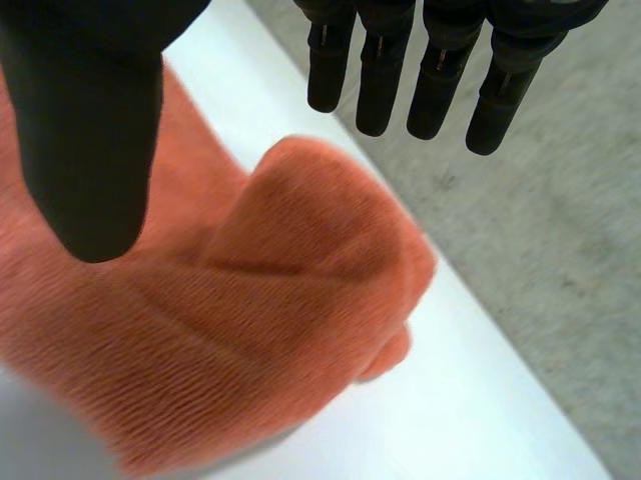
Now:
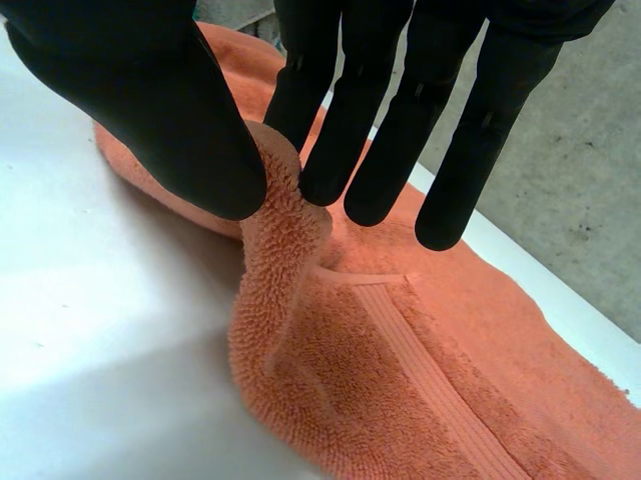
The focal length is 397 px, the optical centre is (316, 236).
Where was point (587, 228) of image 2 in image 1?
[449, 179]
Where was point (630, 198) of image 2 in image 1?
[491, 154]
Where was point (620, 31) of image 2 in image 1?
out of view
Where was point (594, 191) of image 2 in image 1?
[463, 142]
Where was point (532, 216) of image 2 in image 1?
[406, 160]
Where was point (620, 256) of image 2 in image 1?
[472, 209]
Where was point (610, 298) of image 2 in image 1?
[456, 248]
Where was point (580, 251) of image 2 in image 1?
[441, 200]
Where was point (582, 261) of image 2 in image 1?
[440, 210]
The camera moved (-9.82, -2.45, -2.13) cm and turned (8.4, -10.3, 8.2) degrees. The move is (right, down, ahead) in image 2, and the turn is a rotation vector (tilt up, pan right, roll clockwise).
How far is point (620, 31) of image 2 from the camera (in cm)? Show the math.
In image 1: out of view, so can't triangulate
Estimated depth ≈ 51.3 cm
